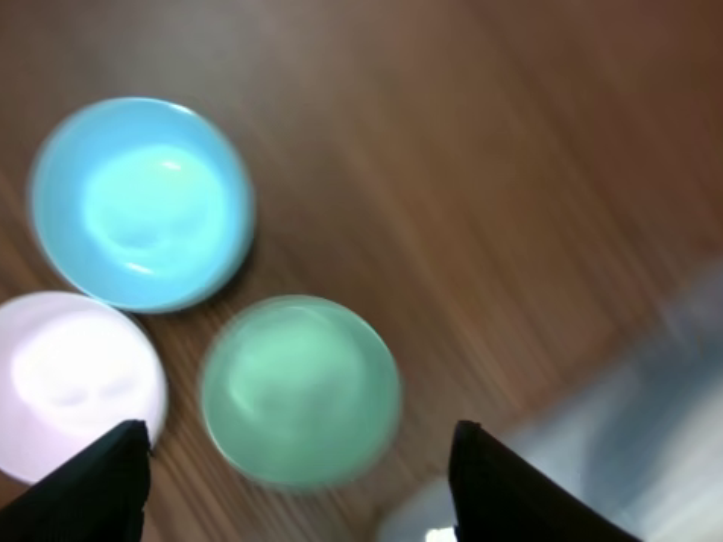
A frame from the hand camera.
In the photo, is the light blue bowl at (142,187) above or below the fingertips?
Above.
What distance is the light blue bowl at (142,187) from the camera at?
31.9 cm.
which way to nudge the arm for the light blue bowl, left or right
Left.
